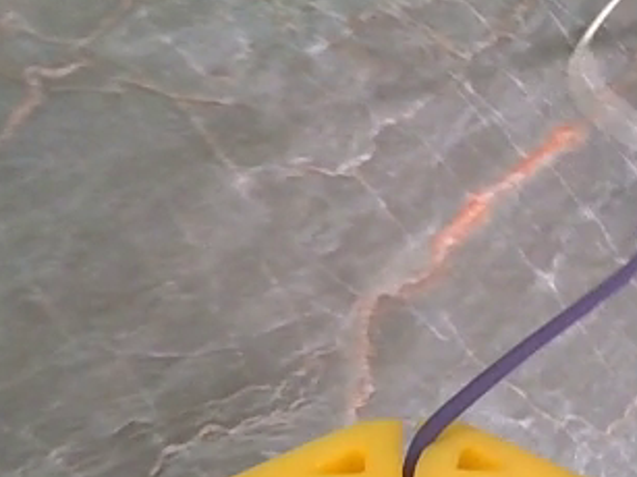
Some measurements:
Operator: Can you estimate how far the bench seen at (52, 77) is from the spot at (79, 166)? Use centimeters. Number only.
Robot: 2.3
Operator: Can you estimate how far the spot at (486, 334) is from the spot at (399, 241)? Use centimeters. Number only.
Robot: 3.1
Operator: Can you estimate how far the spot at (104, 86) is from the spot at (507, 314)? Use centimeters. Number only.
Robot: 11.1
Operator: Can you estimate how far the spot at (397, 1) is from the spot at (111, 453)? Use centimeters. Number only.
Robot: 12.8
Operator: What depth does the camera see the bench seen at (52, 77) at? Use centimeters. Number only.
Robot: 19.4
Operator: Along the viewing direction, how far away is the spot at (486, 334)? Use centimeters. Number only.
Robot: 19.6
